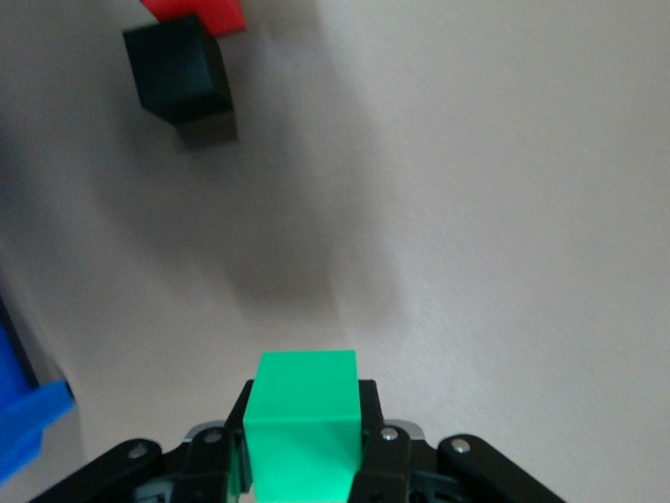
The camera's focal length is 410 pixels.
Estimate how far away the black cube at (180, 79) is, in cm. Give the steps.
True size ≈ 4.4 cm
Edges: (167, 22), (190, 120)
Apparent size = √((190 − 167)² + (120 − 22)²) = 101 px
Distance from the camera = focal length × true size / apparent size = 410 × 4.4 / 101 = 17.9 cm
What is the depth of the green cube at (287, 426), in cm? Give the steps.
True size ≈ 3.4 cm
Edges: (243, 426), (361, 426)
Apparent size = 361 − 243 = 118 px
Distance from the camera = focal length × true size / apparent size = 410 × 3.4 / 118 = 11.8 cm
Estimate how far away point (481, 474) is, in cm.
9.6
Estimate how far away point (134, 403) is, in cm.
22.5
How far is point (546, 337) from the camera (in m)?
0.219
